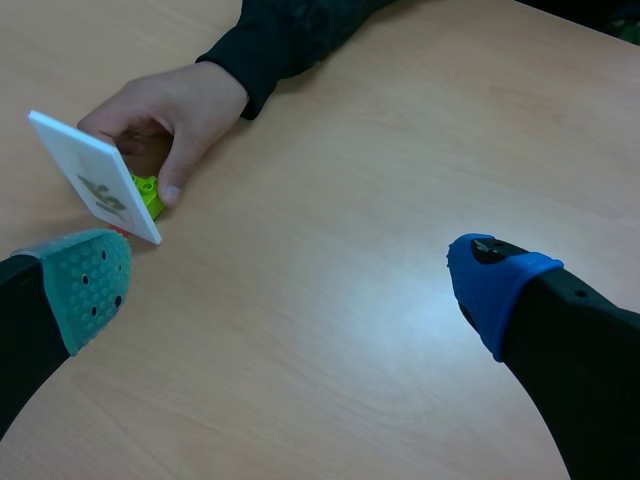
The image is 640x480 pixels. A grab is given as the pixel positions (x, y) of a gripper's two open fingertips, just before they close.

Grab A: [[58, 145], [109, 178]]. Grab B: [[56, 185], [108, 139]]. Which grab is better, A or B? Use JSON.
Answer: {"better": "B", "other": "too_narrow"}

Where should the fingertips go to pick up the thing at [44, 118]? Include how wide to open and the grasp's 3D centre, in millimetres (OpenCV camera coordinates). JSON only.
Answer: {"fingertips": [[28, 158], [153, 178]], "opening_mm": 81, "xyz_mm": [-151, -45, 249]}

